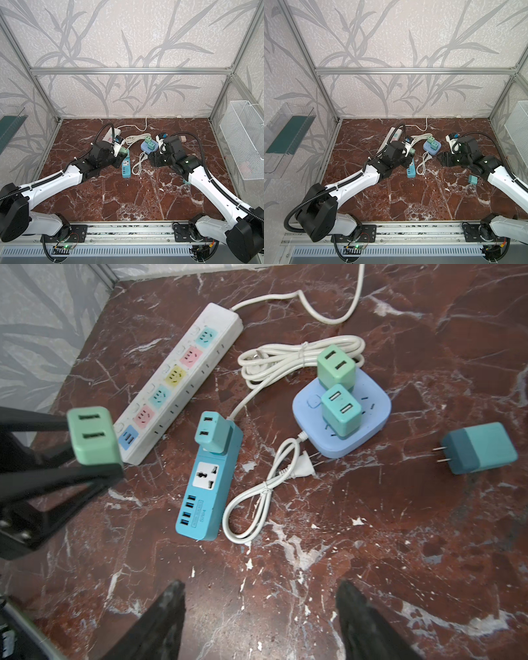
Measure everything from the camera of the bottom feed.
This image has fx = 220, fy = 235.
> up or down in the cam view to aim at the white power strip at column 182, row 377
up
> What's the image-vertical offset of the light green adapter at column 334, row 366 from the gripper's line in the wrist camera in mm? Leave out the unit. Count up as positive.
66
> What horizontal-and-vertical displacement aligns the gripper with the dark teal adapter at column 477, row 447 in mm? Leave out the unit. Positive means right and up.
224, 0
